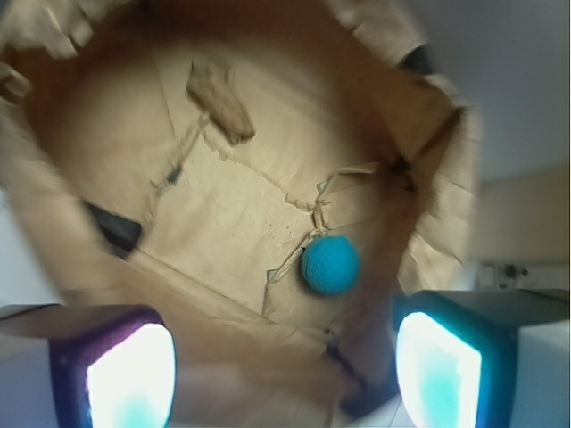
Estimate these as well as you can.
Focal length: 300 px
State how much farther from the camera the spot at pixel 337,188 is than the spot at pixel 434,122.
5.5 cm

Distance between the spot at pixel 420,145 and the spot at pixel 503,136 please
8.2 cm

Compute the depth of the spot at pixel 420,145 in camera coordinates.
19.8 cm

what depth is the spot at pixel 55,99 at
17.9 cm

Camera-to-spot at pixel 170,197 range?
20.7 cm

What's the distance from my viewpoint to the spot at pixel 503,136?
21.6 cm

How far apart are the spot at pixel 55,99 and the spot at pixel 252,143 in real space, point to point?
13.5 cm

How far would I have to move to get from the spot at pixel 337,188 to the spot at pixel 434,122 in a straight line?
8.3 cm

